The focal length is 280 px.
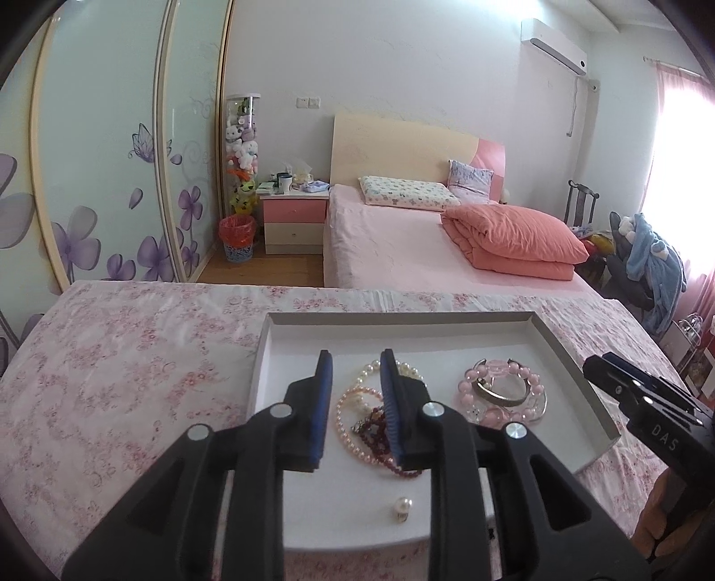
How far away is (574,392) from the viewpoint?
0.709 ft

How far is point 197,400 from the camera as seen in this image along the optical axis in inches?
7.74

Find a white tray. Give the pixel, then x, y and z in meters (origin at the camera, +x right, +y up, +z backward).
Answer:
(402, 316), at (0.047, -0.026, -0.279)

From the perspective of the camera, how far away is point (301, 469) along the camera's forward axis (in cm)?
6.4

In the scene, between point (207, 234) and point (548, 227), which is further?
point (207, 234)

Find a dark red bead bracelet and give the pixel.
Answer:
(378,424)

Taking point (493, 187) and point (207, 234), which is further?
point (493, 187)

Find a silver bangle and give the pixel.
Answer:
[495,398]

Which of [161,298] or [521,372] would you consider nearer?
[521,372]

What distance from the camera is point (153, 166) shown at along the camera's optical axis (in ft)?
3.145

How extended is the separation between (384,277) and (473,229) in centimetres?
53.8

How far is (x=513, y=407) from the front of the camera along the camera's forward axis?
20.9cm

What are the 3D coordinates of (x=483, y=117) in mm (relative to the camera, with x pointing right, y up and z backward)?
(1071, 1469, -1796)

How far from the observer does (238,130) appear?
151.7 centimetres

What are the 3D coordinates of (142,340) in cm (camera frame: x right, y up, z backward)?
(-24.2, -5.6, -23.7)

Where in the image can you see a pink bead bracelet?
(527, 380)

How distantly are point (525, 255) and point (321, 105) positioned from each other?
1.698 metres

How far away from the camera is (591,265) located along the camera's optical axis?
162.2cm

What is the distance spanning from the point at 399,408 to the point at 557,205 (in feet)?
10.840

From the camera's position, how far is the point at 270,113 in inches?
65.00

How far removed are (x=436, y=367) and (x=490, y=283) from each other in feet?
3.043
